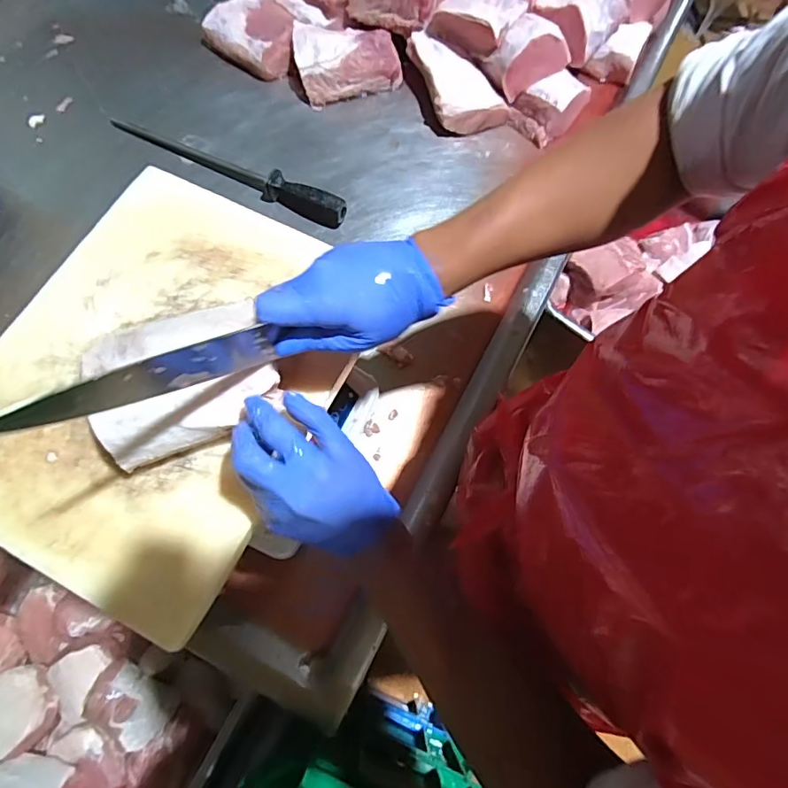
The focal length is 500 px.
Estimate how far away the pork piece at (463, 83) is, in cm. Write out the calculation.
Edges: (414, 32), (491, 128)
Physical size: about 19.6 cm
Size in pixels = sqrt((491 - 414)^2 + (128 - 32)^2) = 123 px
Depth = focal length * physical size / size in pixels = 500 * 19.6 / 123 = 79.7 cm
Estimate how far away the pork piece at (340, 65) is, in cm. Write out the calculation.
Edges: (294, 62), (400, 62)
Physical size: about 17.2 cm
Size in pixels = 400 - 294 = 106 px
Depth = focal length * physical size / size in pixels = 500 * 17.2 / 106 = 81.1 cm
